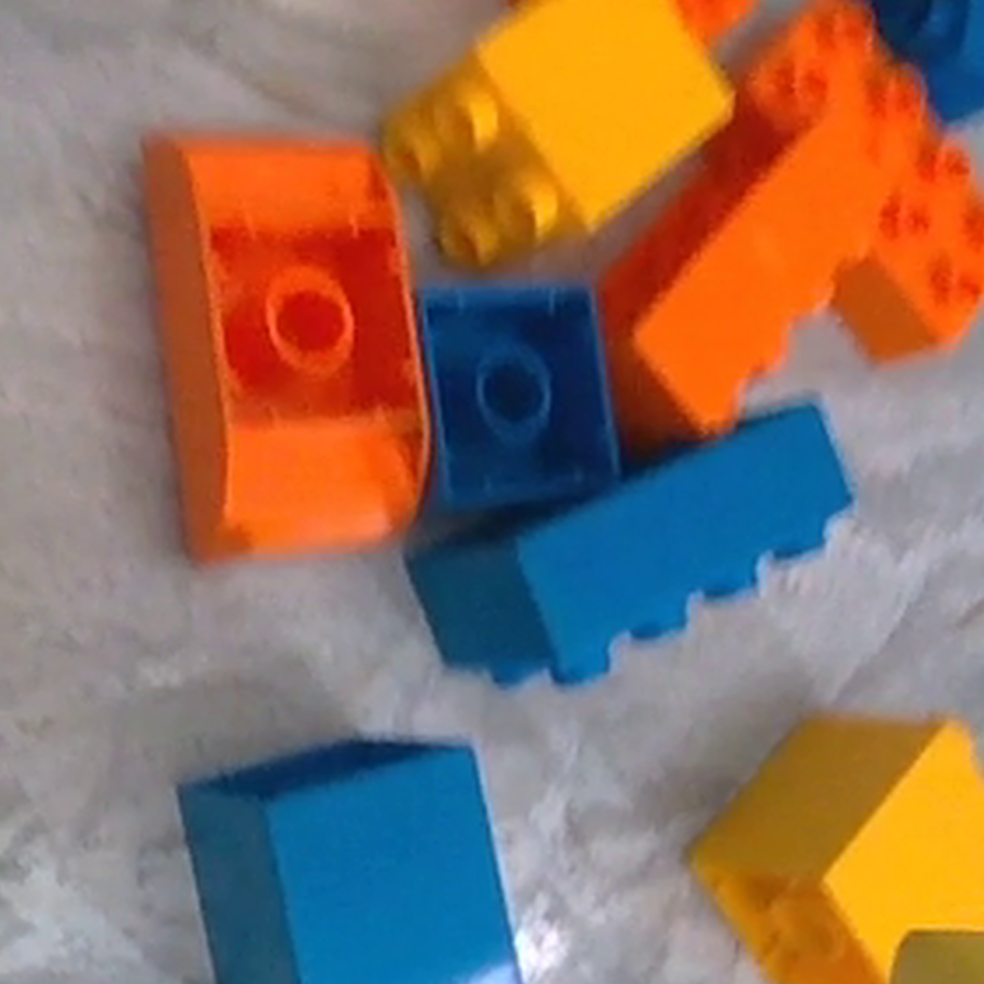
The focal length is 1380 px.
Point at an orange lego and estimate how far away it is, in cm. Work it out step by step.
Pixel: (285, 288)
Opposite edges: (265, 139), (315, 549)
Size in the image = √((315 - 265)² + (549 - 139)²) = 413 px
Actual size ≈ 5.9 cm
Distance = focal length × actual size / size in the image = 1380 × 5.9 / 413 = 19.7 cm
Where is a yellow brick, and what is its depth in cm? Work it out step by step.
Pixel: (590, 89)
Opposite edges: (434, 216), (680, 20)
Size in the image = √((680 - 434)² + (216 - 20)²) = 315 px
Actual size ≈ 4.9 cm
Distance = focal length × actual size / size in the image = 1380 × 4.9 / 315 = 21.5 cm
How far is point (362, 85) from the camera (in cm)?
22.6
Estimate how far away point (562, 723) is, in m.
0.228
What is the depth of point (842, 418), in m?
0.263
